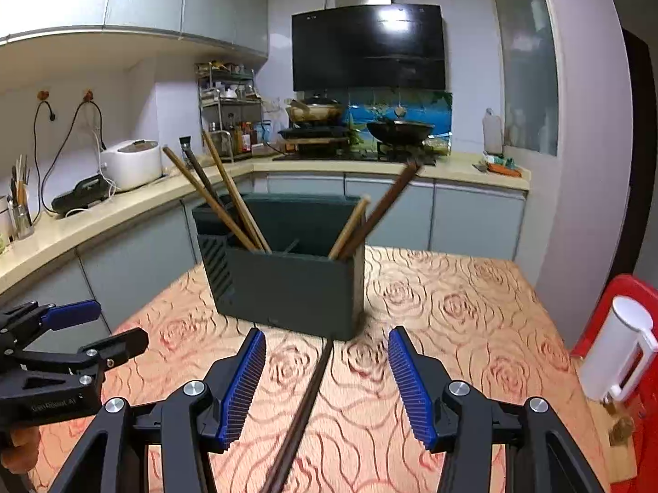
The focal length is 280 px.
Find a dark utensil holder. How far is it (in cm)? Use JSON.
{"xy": [292, 288], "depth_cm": 32.8}
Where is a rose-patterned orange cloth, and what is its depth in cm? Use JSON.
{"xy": [361, 487], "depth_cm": 17.8}
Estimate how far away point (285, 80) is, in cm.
150.4
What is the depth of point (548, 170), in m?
0.684
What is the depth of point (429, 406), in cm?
7.2
